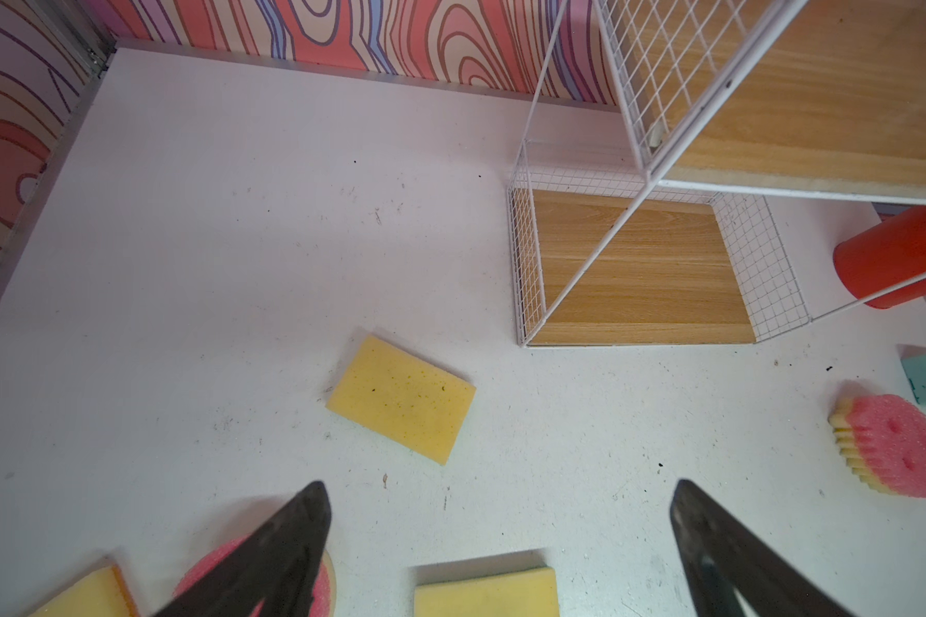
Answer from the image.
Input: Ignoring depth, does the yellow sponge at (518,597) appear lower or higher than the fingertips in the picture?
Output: lower
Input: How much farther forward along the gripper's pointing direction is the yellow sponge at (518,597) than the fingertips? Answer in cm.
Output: 8.5 centimetres
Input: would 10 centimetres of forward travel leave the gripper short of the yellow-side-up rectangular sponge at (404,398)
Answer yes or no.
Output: yes
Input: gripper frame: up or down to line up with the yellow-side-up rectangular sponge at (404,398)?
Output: down
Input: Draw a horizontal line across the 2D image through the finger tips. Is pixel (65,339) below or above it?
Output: above
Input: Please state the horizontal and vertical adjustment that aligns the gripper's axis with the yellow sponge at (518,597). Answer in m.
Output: right: 0.016 metres and down: 0.228 metres
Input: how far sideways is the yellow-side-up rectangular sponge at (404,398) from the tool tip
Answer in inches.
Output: left: 3.3 inches
